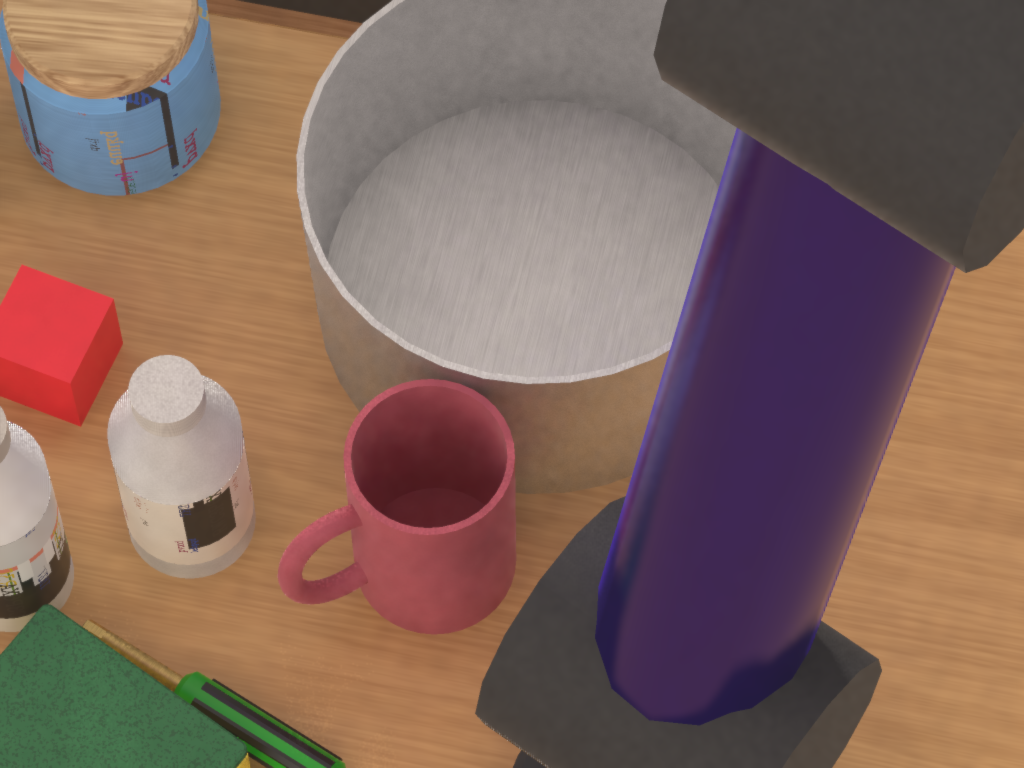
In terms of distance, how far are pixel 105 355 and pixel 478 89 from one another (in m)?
0.205

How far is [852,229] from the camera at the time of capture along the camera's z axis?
119.7 cm

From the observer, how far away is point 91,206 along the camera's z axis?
1754 millimetres

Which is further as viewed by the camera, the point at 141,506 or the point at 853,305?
the point at 141,506

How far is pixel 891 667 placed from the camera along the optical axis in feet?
5.439

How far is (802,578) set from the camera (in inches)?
52.95

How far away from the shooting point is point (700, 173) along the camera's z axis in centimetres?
175.5

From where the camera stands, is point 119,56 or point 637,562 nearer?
point 637,562

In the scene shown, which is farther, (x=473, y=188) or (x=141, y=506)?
(x=473, y=188)

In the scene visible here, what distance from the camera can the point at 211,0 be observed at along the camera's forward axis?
2.502 metres

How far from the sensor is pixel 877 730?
1.646 metres

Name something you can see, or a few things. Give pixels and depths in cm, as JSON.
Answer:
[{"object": "block", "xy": [56, 344], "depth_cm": 167.7}, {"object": "mug", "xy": [422, 482], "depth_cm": 168.4}]

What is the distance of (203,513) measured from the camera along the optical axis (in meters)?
1.621

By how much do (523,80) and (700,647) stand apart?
0.449 meters

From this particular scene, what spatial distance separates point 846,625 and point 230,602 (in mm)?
259

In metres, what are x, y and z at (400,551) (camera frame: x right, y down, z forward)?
(-0.045, 0.067, 1.591)

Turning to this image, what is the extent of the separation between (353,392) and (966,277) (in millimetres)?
274

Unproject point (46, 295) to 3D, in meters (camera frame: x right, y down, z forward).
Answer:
(-0.198, -0.038, 1.687)
